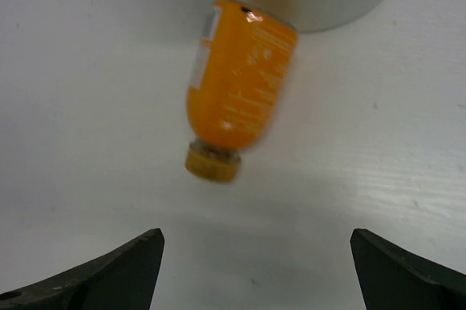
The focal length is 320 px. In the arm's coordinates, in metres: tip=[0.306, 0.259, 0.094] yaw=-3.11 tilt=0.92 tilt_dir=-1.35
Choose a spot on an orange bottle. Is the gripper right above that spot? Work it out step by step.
Orange bottle: at (246, 46)
Where the gripper would land: (290, 223)
Error right in the picture ≈ -0.013 m
Error up in the picture ≈ 0.109 m
Picture right, in the arm's axes = (cos(yaw), sin(yaw)) = (cos(-3.11), sin(-3.11)) = (-1.000, -0.032)
Picture up, in the arm's axes = (-sin(yaw), cos(yaw)) = (0.032, -1.000)
Move = error right × picture right + error up × picture up = -0.013 × (-1.000, -0.032) + 0.109 × (0.032, -1.000) = (0.016, -0.109) m
New position = tip + move = (0.306, 0.259) + (0.016, -0.109) = (0.322, 0.150) m
Length of the move = √(0.016² + (-0.109)²) = 0.110 m
Lined up (within 0.02 m)? 0.110 ≥ 0.02, so no
